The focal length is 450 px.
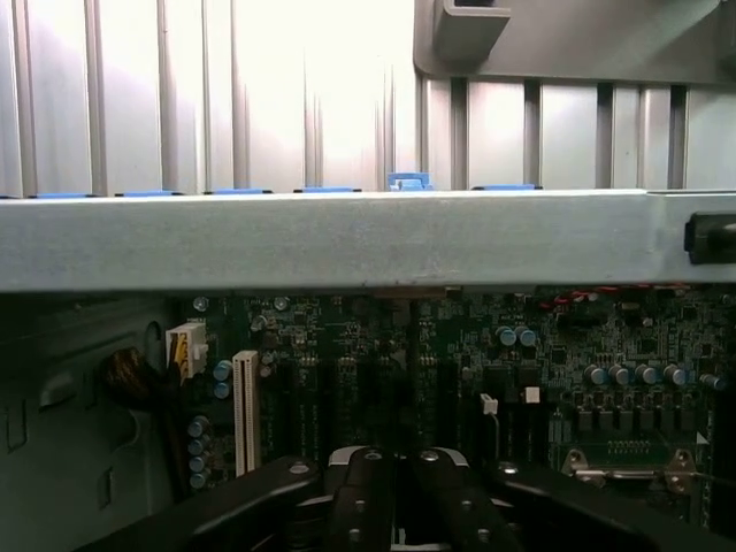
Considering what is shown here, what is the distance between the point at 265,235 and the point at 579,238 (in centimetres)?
5.5

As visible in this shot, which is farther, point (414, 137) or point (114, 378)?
point (414, 137)

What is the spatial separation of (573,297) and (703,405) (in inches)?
3.87

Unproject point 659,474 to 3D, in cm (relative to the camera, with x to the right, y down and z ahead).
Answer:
(15.1, 10.0, 23.1)

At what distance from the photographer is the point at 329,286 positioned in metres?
0.081

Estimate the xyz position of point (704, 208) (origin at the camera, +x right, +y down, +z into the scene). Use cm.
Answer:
(6.0, -1.3, 8.0)

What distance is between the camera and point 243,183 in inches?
9.71

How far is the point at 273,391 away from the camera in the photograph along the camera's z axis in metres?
0.233

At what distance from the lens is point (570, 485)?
95 millimetres

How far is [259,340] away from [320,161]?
101 millimetres

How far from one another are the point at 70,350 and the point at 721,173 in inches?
12.64

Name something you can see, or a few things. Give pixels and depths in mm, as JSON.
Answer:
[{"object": "motherboard", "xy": [460, 357], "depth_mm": 232}]

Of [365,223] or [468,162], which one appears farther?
[468,162]

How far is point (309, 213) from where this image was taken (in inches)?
3.14

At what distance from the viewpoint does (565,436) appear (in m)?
0.234

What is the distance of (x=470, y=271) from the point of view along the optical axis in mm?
80

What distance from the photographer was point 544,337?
23.1cm

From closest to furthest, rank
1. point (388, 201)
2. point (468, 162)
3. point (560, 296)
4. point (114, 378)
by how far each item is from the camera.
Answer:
point (388, 201)
point (114, 378)
point (560, 296)
point (468, 162)
